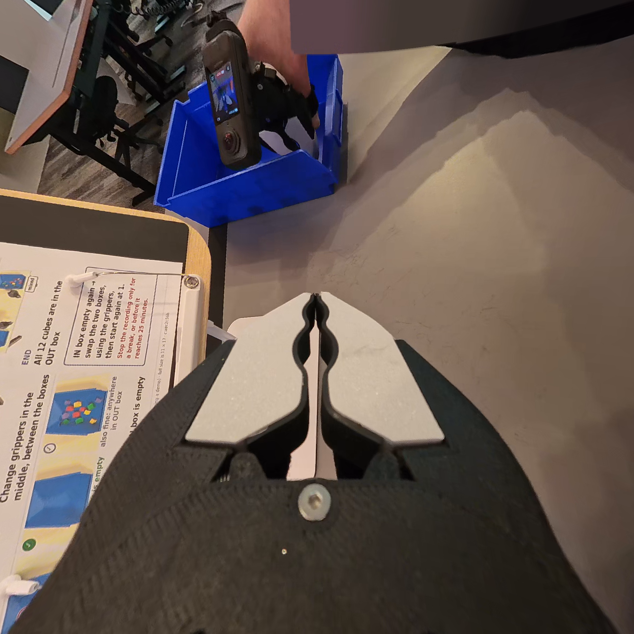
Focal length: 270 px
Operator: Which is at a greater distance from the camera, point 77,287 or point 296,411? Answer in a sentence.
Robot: Point 77,287 is the more distant one.
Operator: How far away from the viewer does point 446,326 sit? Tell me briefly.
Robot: Maybe 294 millimeters.
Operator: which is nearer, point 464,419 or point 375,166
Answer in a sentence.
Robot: That's point 464,419.
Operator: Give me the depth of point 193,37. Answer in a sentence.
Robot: Point 193,37 sits about 2565 millimeters away.
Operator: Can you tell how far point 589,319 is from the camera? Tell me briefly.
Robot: 242 millimeters.
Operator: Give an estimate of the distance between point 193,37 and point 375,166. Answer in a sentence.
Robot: I get 3545 millimeters.
